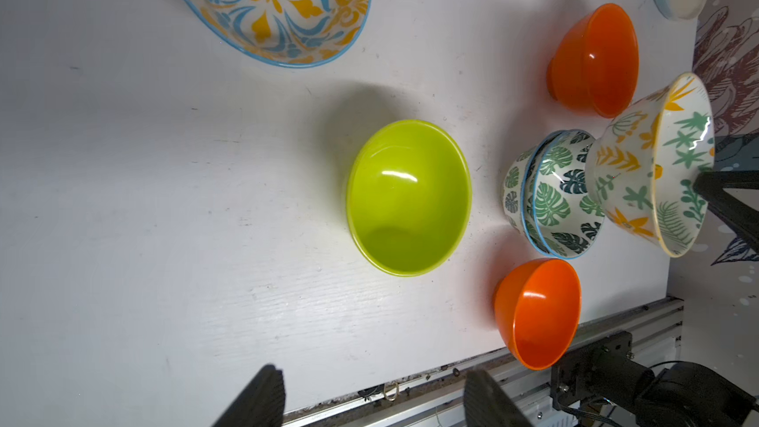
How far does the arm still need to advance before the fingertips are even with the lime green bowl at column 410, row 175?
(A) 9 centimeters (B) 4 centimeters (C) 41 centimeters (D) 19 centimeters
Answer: (D)
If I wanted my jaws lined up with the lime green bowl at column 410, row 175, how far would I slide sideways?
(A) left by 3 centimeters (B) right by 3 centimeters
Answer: (B)
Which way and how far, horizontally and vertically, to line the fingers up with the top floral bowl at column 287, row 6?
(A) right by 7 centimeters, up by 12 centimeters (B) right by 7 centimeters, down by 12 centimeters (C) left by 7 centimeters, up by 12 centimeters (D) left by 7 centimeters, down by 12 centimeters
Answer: (C)
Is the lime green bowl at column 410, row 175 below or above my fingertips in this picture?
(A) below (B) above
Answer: (B)
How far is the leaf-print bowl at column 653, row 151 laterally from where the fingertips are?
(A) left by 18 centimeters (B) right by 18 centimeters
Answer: (B)
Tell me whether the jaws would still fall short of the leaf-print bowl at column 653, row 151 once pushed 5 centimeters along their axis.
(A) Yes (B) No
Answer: (A)
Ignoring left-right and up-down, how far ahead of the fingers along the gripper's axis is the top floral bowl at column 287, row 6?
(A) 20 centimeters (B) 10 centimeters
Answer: (A)
